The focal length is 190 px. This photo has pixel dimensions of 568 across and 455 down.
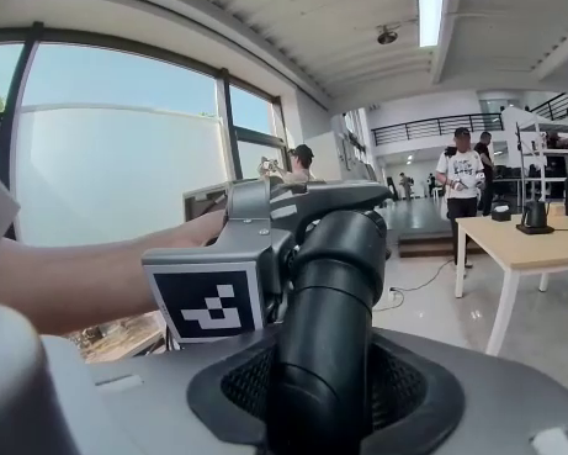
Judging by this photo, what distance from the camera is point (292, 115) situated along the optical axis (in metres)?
2.26

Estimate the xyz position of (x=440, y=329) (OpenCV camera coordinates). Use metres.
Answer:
(1.090, 0.749, 0.934)

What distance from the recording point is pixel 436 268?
1725 millimetres

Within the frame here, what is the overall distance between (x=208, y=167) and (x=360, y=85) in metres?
2.71

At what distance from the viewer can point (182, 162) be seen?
4.647 feet

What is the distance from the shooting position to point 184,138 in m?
1.42

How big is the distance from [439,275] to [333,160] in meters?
1.80

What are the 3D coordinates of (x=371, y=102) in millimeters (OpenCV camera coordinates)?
(1355, -2113, 2566)

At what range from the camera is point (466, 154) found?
132.4 cm

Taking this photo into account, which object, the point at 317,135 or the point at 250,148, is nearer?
the point at 250,148

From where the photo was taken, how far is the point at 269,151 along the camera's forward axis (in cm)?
220.6

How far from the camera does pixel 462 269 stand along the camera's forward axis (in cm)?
109.1

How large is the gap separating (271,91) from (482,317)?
3243 mm

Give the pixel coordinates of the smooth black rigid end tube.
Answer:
(334, 284)

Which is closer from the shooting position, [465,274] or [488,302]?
[488,302]

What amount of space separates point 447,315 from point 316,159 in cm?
208.8

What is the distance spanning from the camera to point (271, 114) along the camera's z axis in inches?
93.05

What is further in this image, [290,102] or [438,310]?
[290,102]
